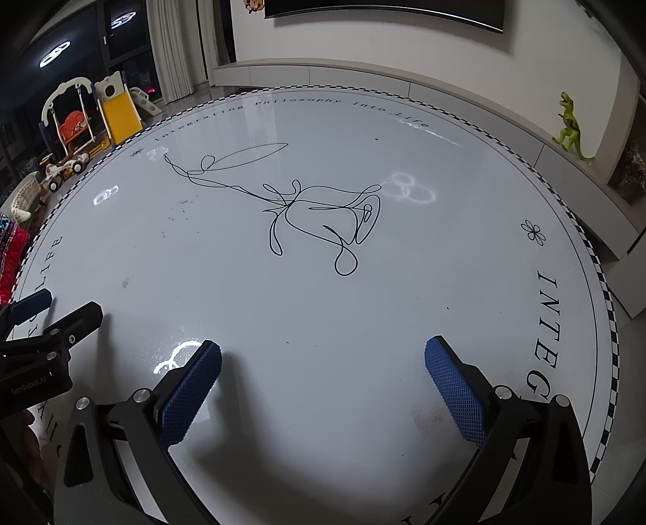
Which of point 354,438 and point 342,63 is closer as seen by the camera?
point 354,438

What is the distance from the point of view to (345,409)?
0.317 ft

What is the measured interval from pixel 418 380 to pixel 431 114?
0.40 meters

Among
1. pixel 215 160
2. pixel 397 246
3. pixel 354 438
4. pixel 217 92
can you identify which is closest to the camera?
pixel 354 438

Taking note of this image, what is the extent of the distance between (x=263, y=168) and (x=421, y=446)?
0.23m

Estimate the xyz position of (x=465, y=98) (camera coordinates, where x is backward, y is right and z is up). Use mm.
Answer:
(-711, 585, 717)

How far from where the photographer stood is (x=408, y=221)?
0.16m

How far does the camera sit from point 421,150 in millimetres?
232

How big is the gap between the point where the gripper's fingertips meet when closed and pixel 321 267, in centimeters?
4.2

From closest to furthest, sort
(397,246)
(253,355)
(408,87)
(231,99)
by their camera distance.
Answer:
(253,355)
(397,246)
(231,99)
(408,87)

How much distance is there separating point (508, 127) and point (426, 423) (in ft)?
3.57

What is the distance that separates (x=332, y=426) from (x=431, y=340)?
0.192 ft

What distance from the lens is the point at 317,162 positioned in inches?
8.27

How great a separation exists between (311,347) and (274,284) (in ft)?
0.14

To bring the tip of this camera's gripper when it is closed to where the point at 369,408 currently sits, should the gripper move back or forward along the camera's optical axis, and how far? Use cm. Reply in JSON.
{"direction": "back", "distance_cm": 3.2}

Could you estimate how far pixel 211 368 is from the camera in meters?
0.10

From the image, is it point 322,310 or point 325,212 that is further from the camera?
point 325,212

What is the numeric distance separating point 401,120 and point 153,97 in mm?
3576

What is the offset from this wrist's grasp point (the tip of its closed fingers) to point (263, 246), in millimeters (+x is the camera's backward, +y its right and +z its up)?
(-22, -39, 53)

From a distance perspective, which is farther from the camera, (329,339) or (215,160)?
(215,160)

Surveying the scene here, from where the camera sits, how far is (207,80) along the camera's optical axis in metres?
2.44

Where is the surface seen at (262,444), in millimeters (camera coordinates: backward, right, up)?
(-86, -27, -74)

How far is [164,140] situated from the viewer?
285mm

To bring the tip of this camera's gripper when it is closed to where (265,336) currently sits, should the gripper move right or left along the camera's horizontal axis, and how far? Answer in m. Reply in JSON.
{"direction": "left", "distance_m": 0.030}

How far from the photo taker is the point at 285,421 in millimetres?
93

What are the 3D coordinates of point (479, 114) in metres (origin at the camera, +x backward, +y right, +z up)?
(-0.704, 0.632, 0.642)

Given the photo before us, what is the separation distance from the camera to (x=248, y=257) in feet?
0.48
